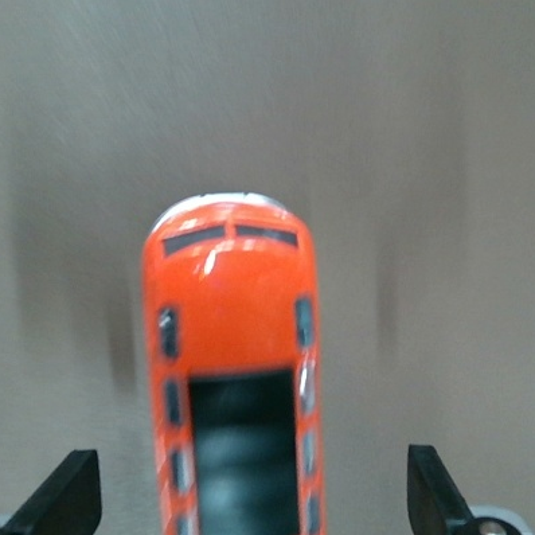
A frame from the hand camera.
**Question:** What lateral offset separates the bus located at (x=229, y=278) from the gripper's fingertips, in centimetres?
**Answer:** left: 0.5 cm

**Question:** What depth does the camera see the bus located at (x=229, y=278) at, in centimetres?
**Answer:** 13.7 cm

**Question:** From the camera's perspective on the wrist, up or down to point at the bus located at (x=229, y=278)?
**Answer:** up

